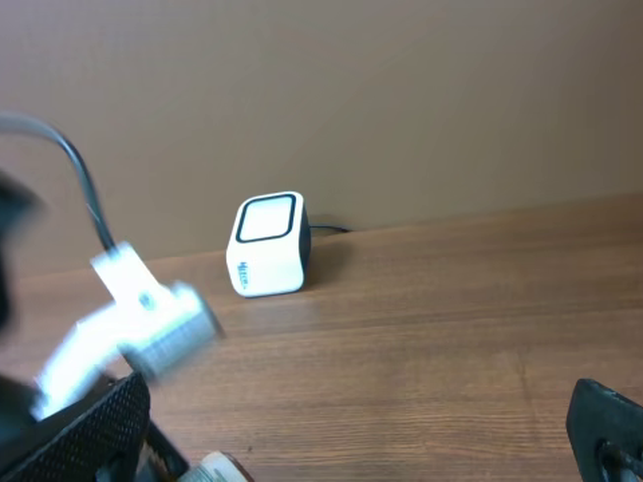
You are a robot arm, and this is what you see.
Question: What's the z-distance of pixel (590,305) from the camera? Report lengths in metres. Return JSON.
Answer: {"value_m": 0.377}

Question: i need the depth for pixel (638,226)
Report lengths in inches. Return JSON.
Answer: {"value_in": 18.9}

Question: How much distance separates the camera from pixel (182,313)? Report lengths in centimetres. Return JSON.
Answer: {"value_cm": 20.4}

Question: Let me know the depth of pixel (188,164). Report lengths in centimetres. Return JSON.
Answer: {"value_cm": 64.4}

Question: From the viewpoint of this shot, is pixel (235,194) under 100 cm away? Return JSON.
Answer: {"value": true}

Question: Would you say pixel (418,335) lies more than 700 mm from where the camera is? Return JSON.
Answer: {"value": false}

